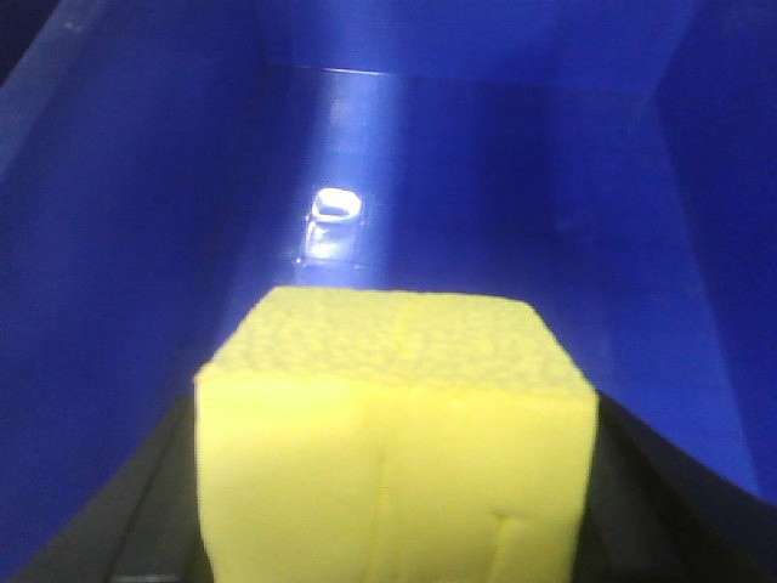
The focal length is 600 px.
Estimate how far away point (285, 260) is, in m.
0.38
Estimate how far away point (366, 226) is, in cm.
40.1
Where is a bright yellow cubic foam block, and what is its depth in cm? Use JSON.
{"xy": [392, 436], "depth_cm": 7.5}
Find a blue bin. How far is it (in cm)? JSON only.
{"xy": [567, 157], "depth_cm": 44.6}
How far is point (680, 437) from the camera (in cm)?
31.9
